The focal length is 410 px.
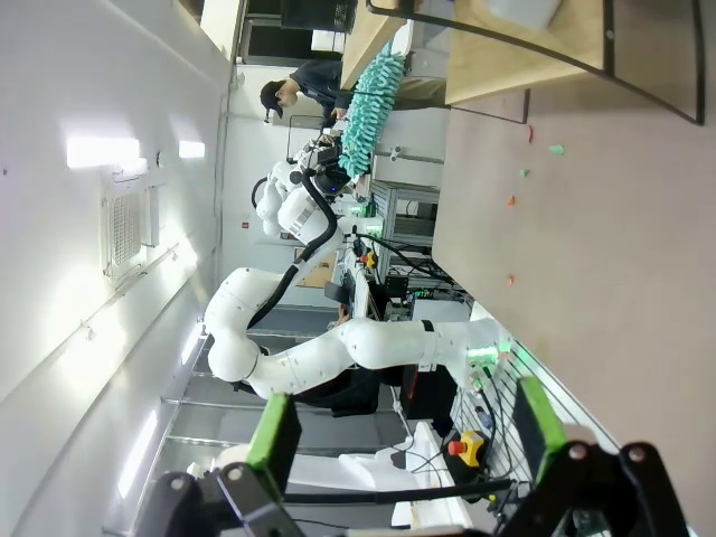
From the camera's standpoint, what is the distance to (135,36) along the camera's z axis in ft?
7.737

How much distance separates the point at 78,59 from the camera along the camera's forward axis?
68.54 inches

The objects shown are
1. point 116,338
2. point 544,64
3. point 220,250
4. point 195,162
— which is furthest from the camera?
point 220,250

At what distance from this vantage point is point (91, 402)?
84.97 inches

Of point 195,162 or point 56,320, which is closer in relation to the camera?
point 56,320

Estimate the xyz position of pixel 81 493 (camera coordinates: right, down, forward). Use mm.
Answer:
(-1638, 1316, 1853)

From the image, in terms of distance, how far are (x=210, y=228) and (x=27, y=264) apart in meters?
3.882

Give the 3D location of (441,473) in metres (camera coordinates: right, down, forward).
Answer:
(0.251, 0.527, 0.996)

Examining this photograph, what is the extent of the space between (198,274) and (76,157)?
307.7cm

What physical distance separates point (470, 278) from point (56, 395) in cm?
219.0

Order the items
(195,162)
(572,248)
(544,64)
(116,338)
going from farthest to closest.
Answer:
(195,162) → (116,338) → (572,248) → (544,64)

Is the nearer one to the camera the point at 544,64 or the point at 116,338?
the point at 544,64

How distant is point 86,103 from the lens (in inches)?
77.02

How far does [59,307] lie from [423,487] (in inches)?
81.09

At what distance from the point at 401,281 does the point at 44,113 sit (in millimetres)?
2239

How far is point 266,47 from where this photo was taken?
5.117m

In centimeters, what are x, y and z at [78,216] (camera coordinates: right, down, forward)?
(-162.0, -37.6, 205.3)

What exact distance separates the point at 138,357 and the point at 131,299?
0.503 metres

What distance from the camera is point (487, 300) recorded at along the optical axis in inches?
30.82

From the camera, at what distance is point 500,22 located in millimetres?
403

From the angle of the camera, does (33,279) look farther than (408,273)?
No

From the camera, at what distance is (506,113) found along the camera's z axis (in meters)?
0.711

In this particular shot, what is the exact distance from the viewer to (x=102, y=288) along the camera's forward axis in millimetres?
2404
